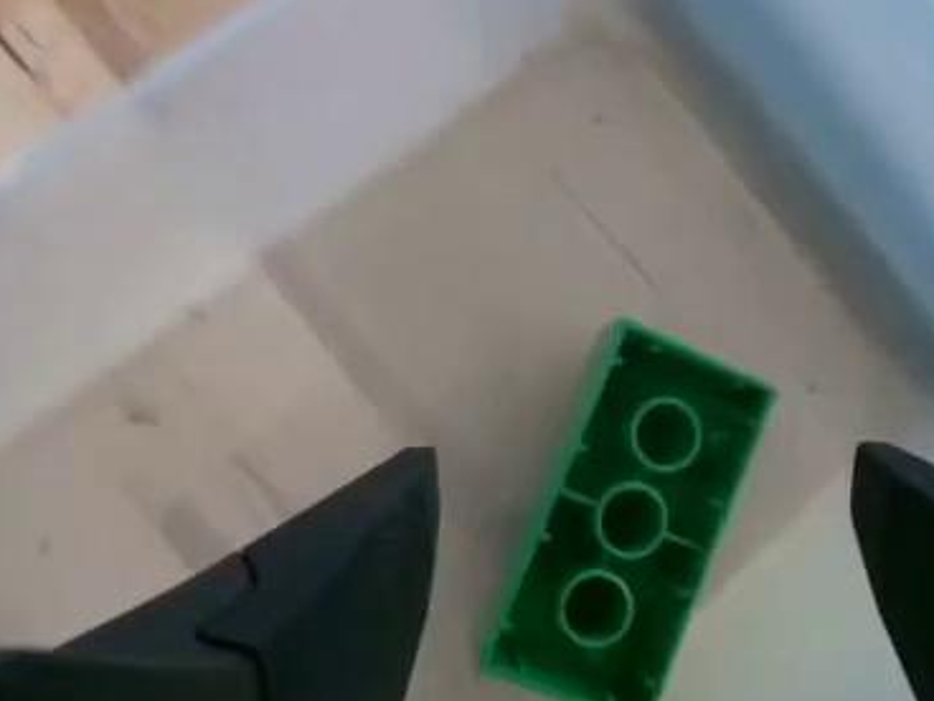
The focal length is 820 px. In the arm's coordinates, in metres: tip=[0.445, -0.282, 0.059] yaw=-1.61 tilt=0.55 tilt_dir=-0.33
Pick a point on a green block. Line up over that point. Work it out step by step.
Green block: at (630, 524)
Going straight down, the gripper lands at: (597, 475)
Gap right in the picture ≈ 0.006 m
Gap up in the picture ≈ -0.009 m
Picture right, in the arm's axes = (cos(yaw), sin(yaw)) = (cos(-1.61), sin(-1.61)) = (-0.039, -0.999)
Picture up, in the arm's axes = (-sin(yaw), cos(yaw)) = (0.999, -0.039)
Move = gap right * picture right + gap up * picture up = 0.006 * (-0.039, -0.999) + (-0.009) * (0.999, -0.039) = (-0.009, -0.006) m
New position = tip + move = (0.445, -0.282) + (-0.009, -0.006) = (0.436, -0.288) m
Distance to move = sqrt((-0.009)^2 + (-0.006)^2) = 0.011 m
Already lined up (within 0.02 m)? 0.011 < 0.02, so yes
